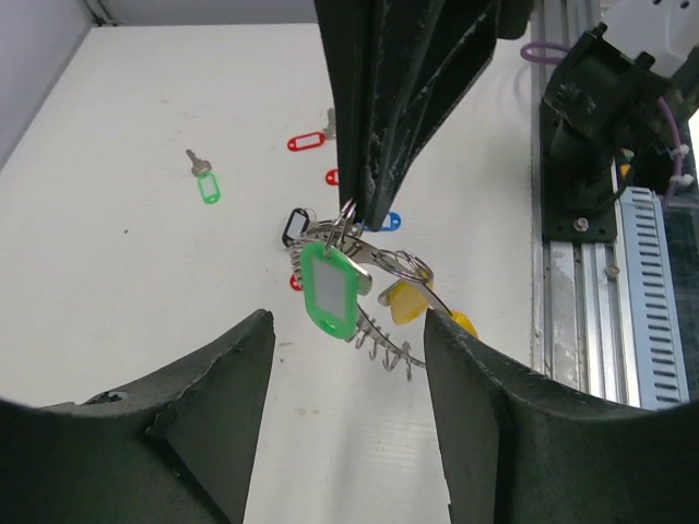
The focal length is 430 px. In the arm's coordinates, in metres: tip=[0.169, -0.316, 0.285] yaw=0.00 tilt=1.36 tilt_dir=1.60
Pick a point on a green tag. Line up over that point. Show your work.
Green tag: at (329, 275)
Where the gripper would land: (350, 319)
Error right in the picture ≈ -0.006 m
Error up in the picture ≈ 0.011 m
Picture right, in the arm's axes = (cos(yaw), sin(yaw)) = (cos(0.00), sin(0.00)) = (1.000, 0.000)
Picture up, in the arm's axes = (-sin(yaw), cos(yaw)) = (0.000, 1.000)
Move = error right * picture right + error up * picture up = -0.006 * (1.000, 0.000) + 0.011 * (0.000, 1.000) = (-0.006, 0.011) m
Target = tip + move = (0.169, -0.316) + (-0.006, 0.011) = (0.163, -0.305) m
Length of the move = sqrt((-0.006)^2 + 0.011^2) = 0.013 m
Lined up before the move (within 0.02 m)? 0.013 < 0.02, so yes
